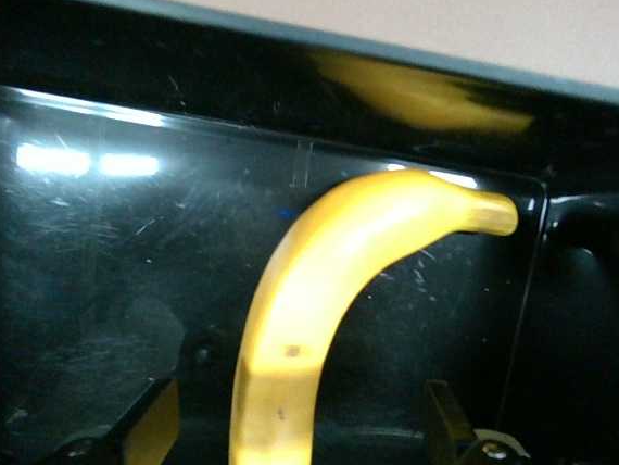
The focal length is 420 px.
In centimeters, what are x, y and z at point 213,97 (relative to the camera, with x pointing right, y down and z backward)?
(-3.4, -4.8, -15.2)

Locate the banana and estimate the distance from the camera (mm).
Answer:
[303, 339], 158 mm

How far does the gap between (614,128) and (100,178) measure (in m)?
0.194

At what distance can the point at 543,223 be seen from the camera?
0.198 meters

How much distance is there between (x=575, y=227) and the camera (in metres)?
0.180

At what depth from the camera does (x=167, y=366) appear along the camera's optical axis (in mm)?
200

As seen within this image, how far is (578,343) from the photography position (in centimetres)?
17.1

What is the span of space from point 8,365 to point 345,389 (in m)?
0.159

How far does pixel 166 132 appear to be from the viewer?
0.623 feet

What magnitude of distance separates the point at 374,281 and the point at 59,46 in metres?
0.149

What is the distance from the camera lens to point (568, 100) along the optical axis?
99mm

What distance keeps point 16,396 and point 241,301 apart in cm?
11.4

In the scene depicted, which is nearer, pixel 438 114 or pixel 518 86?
pixel 518 86

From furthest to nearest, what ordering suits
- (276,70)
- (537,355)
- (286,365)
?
(537,355), (286,365), (276,70)

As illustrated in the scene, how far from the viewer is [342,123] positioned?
0.159 metres

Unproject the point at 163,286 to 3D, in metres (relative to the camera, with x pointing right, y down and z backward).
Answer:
(-0.067, 0.025, -0.196)

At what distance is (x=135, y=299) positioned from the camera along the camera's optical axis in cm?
19.7

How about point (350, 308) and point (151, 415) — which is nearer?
point (151, 415)
